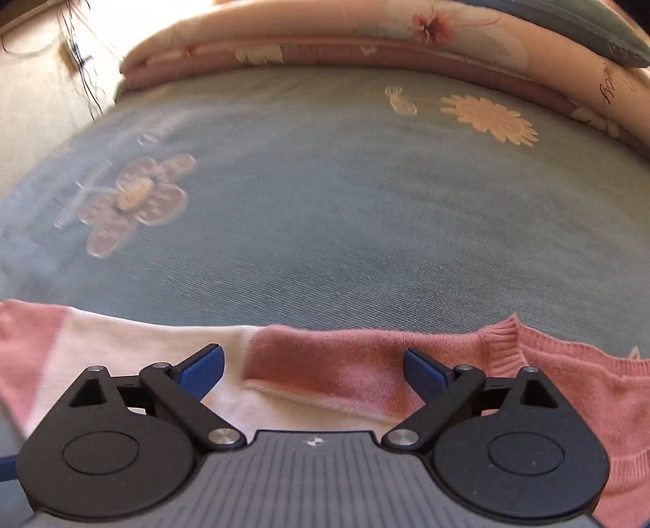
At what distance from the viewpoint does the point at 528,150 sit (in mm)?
269

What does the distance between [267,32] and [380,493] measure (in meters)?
0.737

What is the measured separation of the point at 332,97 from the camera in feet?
1.235

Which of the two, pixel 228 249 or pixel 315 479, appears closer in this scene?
pixel 315 479

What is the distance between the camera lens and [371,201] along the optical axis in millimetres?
229

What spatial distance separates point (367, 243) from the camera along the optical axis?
0.204 m

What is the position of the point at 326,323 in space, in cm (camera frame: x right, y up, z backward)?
(0.6, -2.5, -17.2)

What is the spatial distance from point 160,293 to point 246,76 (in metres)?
0.531

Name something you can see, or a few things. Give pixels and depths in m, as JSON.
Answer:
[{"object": "folded floral quilt", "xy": [365, 36], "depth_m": 0.422}, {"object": "ribbed collar", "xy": [504, 345], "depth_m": 0.144}]

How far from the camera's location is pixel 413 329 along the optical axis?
0.163 metres

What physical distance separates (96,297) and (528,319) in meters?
0.326

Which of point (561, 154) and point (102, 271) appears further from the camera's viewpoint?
point (561, 154)

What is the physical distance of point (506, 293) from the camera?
0.555 ft

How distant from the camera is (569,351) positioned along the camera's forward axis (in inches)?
5.34

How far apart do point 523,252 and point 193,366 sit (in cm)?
22.4

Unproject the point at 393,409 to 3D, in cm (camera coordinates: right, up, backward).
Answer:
(3.8, -6.4, -13.6)

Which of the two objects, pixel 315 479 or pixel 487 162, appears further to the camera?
pixel 487 162

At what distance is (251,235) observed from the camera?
22.1 cm
